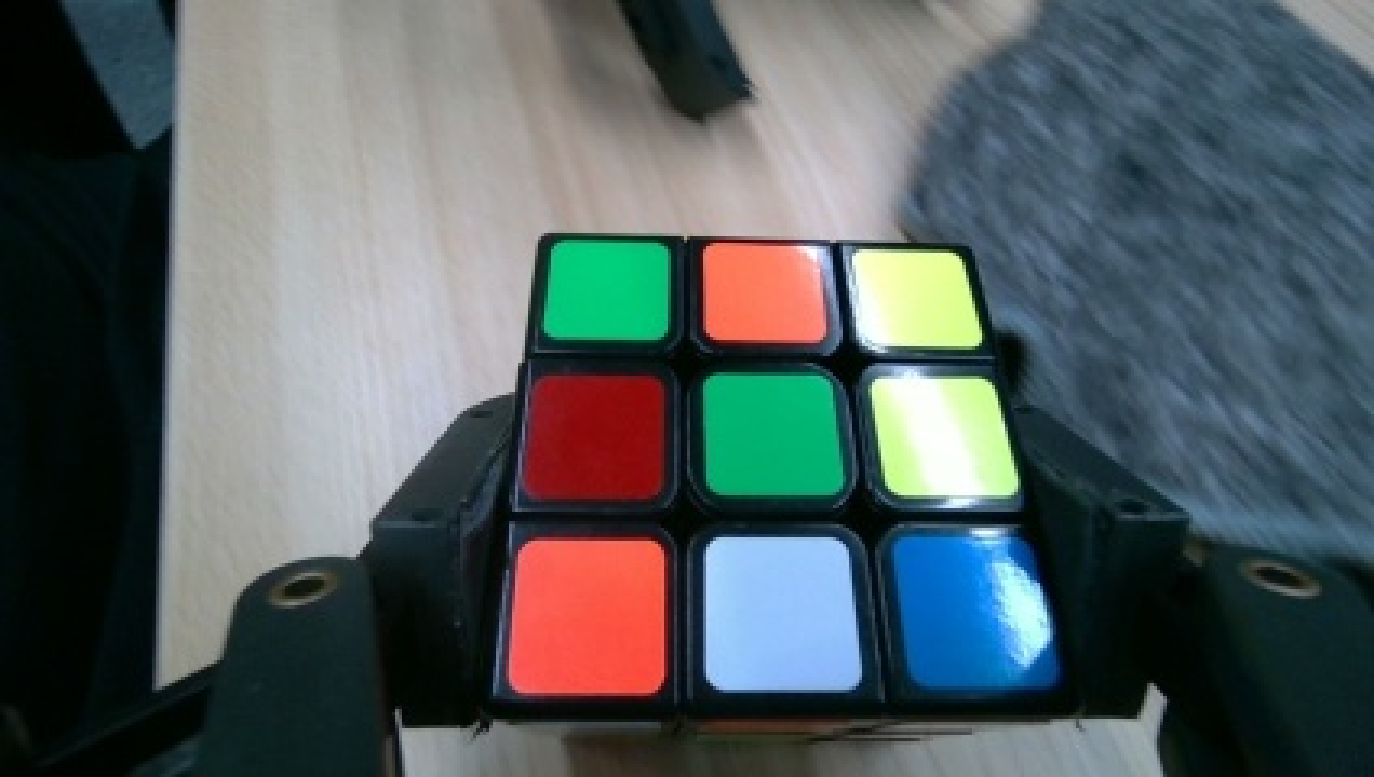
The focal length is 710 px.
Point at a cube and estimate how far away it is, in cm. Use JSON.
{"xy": [769, 471], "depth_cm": 8.1}
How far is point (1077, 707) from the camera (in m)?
0.069
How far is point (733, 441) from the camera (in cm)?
8.3
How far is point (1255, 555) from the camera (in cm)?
6.3
